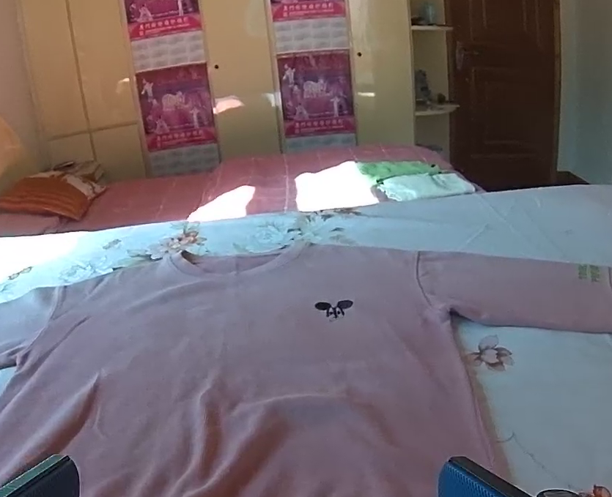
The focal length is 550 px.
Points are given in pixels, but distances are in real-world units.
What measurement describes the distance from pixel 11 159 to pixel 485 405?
2498 millimetres

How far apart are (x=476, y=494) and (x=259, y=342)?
1.600 feet

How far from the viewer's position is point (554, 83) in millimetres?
3404

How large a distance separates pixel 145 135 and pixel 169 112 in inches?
7.22

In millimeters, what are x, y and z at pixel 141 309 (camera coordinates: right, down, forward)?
(-209, 76, 671)

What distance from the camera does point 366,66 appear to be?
2855mm

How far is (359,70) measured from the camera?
285.6cm

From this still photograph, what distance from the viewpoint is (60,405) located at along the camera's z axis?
49.6 centimetres

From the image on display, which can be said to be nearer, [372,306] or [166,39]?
[372,306]

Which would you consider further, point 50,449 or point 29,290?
point 29,290

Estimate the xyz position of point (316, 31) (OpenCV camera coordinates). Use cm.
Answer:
(7.3, -116.0, 275.1)

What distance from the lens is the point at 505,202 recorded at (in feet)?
3.045

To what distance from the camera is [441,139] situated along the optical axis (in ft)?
11.011

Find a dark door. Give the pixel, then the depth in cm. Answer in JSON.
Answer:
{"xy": [496, 43], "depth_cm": 327.1}

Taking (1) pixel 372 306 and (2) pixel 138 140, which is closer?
(1) pixel 372 306

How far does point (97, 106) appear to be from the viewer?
2.762 m

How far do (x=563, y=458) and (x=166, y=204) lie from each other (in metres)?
1.873

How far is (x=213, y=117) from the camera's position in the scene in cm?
287.2
